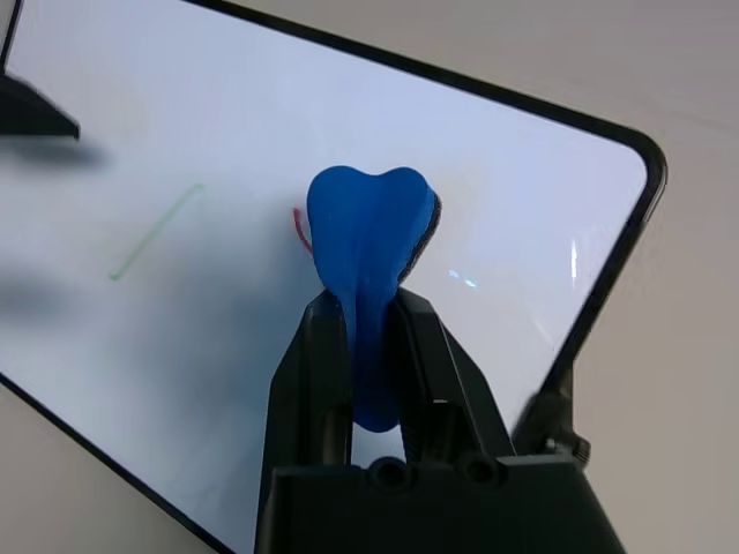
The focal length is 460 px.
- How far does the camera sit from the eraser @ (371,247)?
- 11.9 centimetres
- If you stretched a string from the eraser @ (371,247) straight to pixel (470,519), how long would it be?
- 7.2 centimetres
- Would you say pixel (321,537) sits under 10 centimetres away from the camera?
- yes
